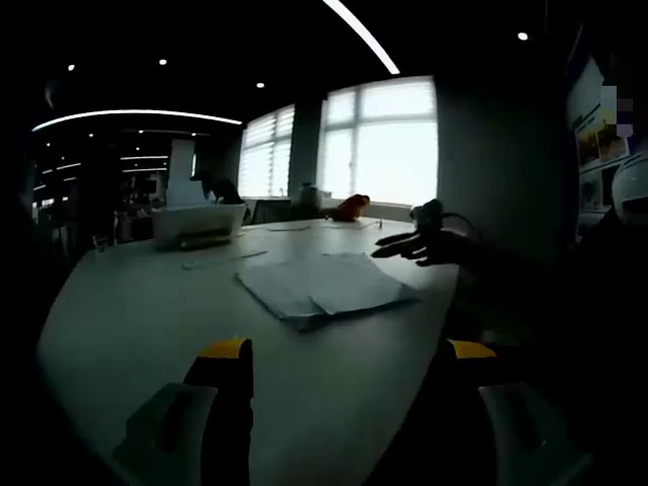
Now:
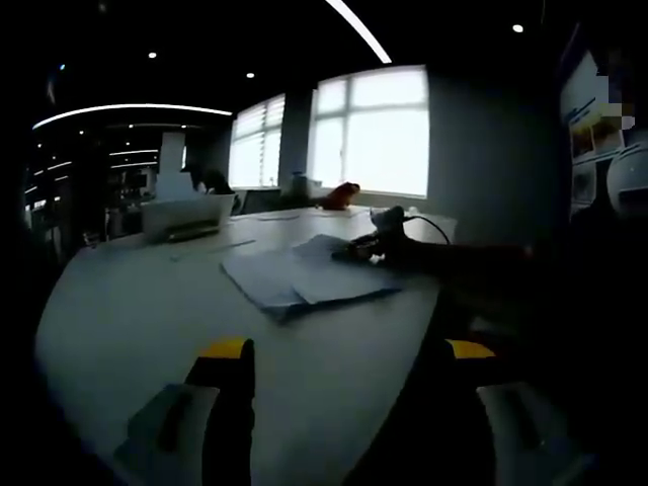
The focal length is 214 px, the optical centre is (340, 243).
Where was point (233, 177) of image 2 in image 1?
[243, 187]
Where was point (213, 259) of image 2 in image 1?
[227, 269]
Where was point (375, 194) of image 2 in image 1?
[384, 206]
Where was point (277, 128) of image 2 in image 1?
[287, 138]
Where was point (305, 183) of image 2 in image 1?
[315, 194]
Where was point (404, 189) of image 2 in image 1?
[412, 201]
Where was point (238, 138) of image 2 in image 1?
[248, 147]
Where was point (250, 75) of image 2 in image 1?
[260, 85]
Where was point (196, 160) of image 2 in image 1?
[206, 168]
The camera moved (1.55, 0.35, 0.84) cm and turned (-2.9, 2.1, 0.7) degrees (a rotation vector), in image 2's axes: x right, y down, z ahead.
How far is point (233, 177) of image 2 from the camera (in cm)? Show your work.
Match in image 1: (243, 187)
Lens distortion: too large to triangulate
Depth ≈ 404.5 cm
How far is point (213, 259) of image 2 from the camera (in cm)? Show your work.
Match in image 1: (227, 269)
Lens distortion: too large to triangulate
Depth ≈ 47.2 cm
